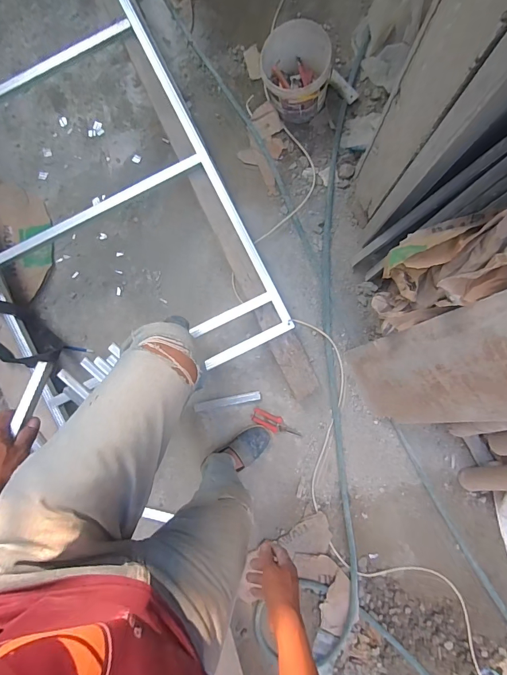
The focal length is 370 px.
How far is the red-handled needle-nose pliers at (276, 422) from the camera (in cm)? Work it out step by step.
Edges: (251, 414), (301, 436)
Physical size across the line of sight ≈ 17.3 cm
Size in pixels = √((301 − 251)² + (436 − 414)²) = 55 px
Depth = focal length × physical size / size in pixels = 370 × 17.3 / 55 = 116.4 cm
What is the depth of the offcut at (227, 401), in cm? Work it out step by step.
Edges: (194, 408), (261, 396)
Physical size across the line of sight ≈ 22.0 cm
Size in pixels = √((261 − 194)² + (408 − 396)²) = 68 px
Depth = focal length × physical size / size in pixels = 370 × 22.0 / 68 = 119.7 cm
